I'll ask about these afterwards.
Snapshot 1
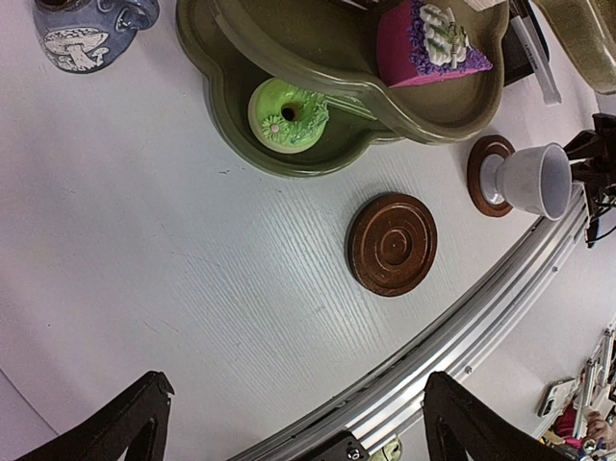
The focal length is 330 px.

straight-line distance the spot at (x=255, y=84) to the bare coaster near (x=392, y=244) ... 8.2 in.
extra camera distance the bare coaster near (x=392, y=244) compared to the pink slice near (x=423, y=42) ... 7.6 in.
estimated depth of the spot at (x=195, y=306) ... 11.2 in.
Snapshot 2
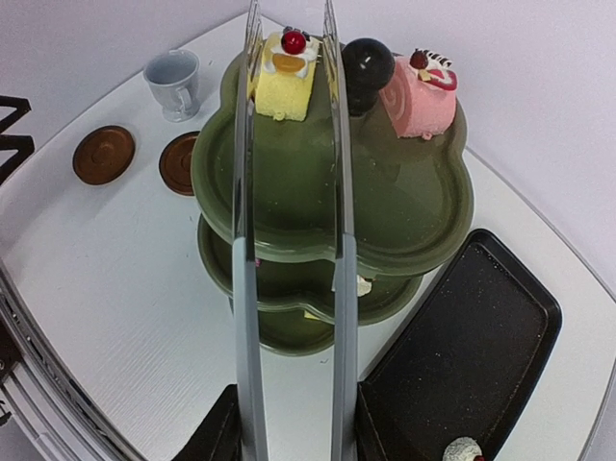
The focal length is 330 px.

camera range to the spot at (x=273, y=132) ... 8.3 in.
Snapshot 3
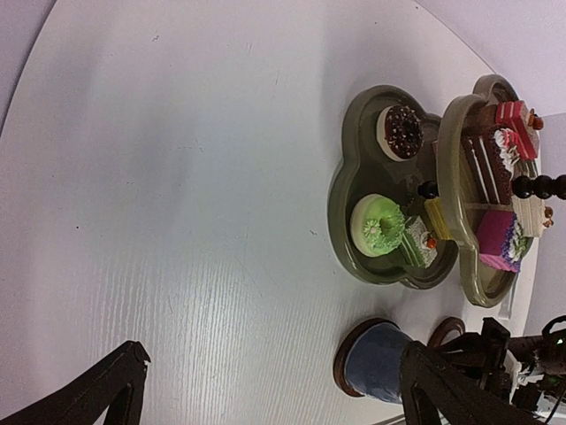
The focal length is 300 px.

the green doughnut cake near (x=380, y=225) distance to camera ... 12.7 in.
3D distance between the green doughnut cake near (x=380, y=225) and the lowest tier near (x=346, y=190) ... 2.3 in.
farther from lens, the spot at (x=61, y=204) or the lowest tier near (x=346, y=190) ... The lowest tier near (x=346, y=190).
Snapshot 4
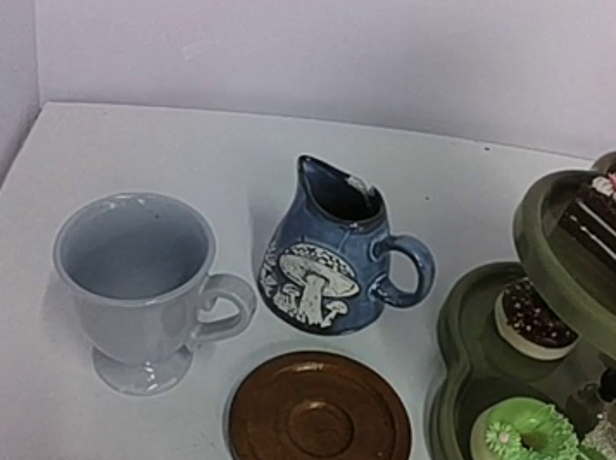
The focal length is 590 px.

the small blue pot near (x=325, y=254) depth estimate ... 14.6 in.
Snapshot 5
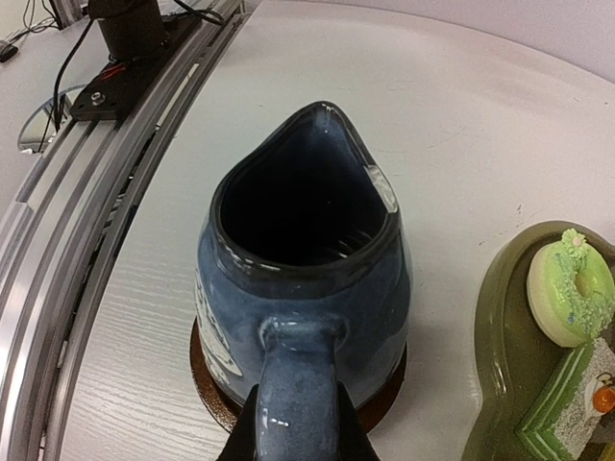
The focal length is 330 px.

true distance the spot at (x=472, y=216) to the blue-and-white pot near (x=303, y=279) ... 7.0 in.
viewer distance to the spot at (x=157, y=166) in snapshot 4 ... 20.3 in.
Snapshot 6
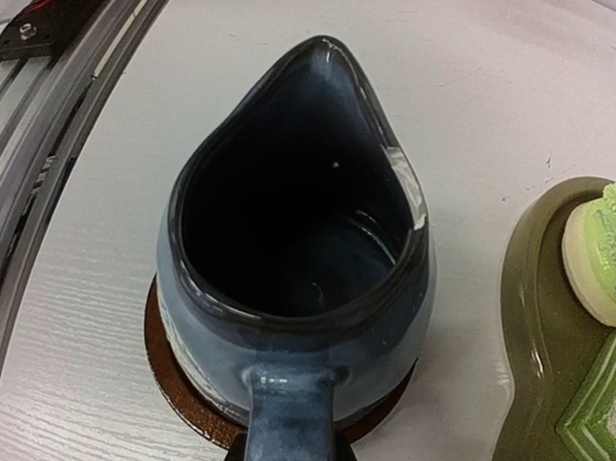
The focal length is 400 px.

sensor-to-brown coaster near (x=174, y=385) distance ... 5.3 in.
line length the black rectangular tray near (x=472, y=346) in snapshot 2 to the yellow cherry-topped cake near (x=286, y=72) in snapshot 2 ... 17.1 in.
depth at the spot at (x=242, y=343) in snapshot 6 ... 2.8 in.
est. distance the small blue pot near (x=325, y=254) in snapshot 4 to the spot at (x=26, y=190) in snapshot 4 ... 10.8 in.
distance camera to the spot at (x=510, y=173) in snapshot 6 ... 8.2 in.
